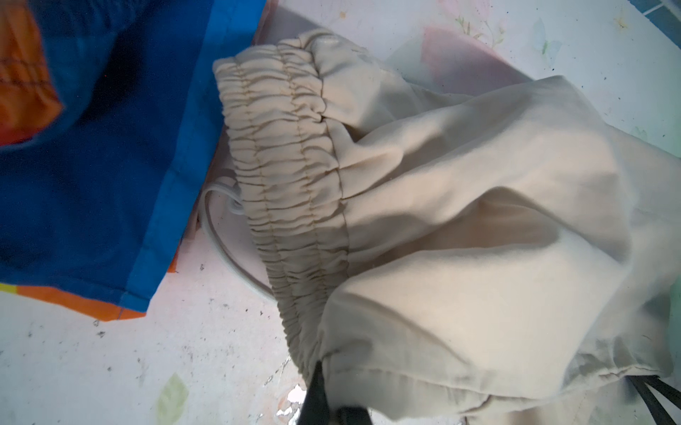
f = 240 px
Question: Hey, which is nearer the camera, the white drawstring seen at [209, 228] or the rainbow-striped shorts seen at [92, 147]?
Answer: Going with the rainbow-striped shorts.

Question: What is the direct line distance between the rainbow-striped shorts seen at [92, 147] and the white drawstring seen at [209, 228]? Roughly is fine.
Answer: About 6 centimeters.

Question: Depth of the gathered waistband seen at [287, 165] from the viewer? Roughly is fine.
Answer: Its depth is about 12 centimeters.

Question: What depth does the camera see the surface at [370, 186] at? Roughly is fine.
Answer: The camera is 13 centimeters from the surface at [370, 186].

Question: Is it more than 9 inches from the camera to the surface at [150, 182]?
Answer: no

